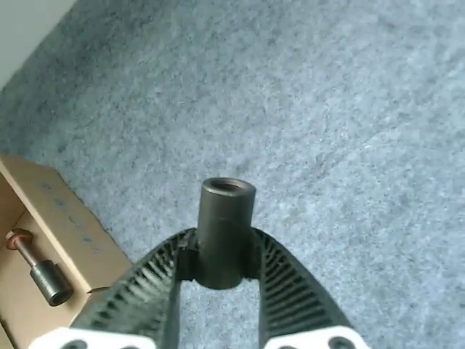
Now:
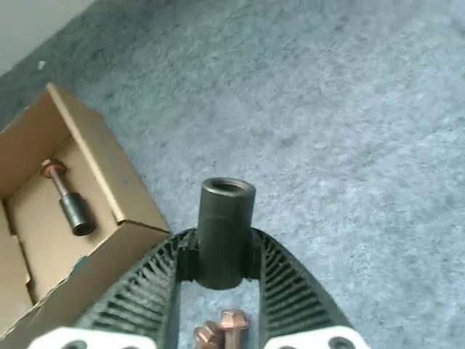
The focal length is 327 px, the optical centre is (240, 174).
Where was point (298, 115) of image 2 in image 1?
[248, 138]
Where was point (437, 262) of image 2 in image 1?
[404, 264]
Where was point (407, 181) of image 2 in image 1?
[361, 187]
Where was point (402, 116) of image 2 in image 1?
[345, 122]
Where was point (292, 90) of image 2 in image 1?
[237, 113]
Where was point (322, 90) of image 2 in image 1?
[266, 108]
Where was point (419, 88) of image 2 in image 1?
[356, 91]
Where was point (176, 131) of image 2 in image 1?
[132, 174]
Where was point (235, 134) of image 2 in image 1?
[190, 168]
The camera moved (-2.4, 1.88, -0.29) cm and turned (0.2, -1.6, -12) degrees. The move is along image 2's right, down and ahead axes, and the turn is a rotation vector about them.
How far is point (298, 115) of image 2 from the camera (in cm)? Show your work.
Match in image 1: (248, 138)
Lens distortion: small
Without the rotation = (248, 138) rotated by (-0.2, 1.6, 12) degrees = (264, 143)
Parallax in x = 264 − 298 = -34 px
Pixels from centre = 264 − 240 = 24 px
Depth = (focal length × move right − pixels from centre × move ahead) / parallax = (327 × (-2.4) − 24 × (-0.29)) / (-34) = (-784.8 − (-6.96)) / (-34) = -777.84 / (-34) = 22.9 cm
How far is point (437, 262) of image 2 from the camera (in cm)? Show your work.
Match in image 1: (404, 264)
Lens distortion: small
Without the rotation = (404, 264) rotated by (-0.2, 1.6, 12) degrees = (393, 300)
Parallax in x = 393 − 437 = -44 px
Pixels from centre = 393 − 240 = 153 px
Depth = (focal length × move right − pixels from centre × move ahead) / parallax = (327 × (-2.4) − 153 × (-0.29)) / (-44) = (-784.8 − (-44.37)) / (-44) = -740.43 / (-44) = 16.8 cm
